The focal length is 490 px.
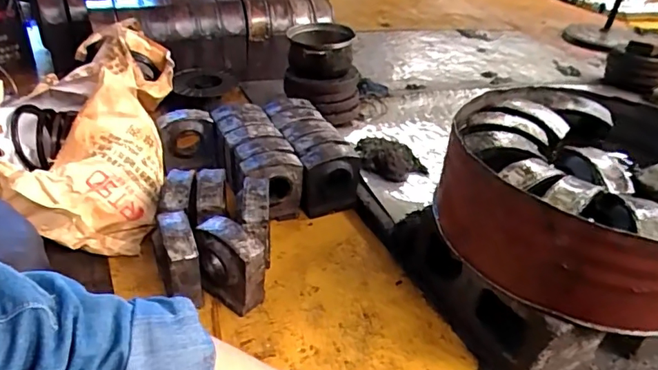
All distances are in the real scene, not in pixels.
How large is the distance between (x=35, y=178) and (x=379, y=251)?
86.0cm

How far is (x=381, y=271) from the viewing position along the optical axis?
1.222 meters

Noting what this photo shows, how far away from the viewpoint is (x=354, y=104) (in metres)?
1.869

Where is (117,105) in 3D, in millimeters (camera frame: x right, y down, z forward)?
(-585, -219, 1348)

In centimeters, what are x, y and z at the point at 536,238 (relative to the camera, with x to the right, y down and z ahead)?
(33.4, 8.8, 81.9)

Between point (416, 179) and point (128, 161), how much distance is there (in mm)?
861

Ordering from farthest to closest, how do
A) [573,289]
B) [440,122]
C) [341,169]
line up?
[440,122] > [341,169] > [573,289]

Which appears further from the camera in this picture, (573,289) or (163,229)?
(163,229)

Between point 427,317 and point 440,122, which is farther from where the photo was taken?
point 440,122

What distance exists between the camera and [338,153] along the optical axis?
1.378 metres

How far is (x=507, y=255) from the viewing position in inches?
34.49

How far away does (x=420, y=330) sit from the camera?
42.23 inches

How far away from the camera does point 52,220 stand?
1.132 meters

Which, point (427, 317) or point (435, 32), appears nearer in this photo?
point (427, 317)

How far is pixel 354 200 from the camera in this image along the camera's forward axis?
1413 millimetres

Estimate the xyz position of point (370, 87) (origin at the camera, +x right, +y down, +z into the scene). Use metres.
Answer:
(0.170, -0.407, 2.128)

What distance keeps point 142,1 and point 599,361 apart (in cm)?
260.6

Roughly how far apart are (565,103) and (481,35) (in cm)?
174.5

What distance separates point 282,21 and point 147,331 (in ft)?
7.738

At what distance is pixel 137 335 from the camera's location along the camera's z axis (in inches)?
12.92

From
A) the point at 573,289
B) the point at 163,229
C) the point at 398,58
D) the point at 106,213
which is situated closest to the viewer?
the point at 573,289

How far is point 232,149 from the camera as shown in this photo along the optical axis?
1473 millimetres

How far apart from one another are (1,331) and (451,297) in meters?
0.947
